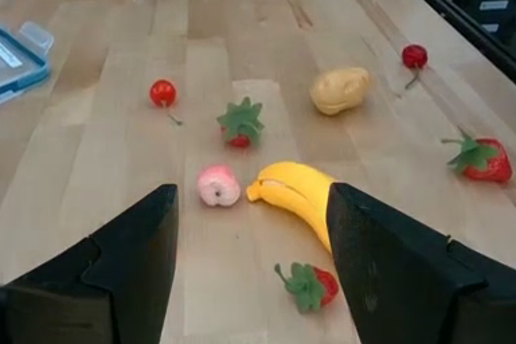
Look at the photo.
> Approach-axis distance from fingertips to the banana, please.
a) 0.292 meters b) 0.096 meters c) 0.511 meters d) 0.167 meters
d
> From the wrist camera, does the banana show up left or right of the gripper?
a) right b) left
a
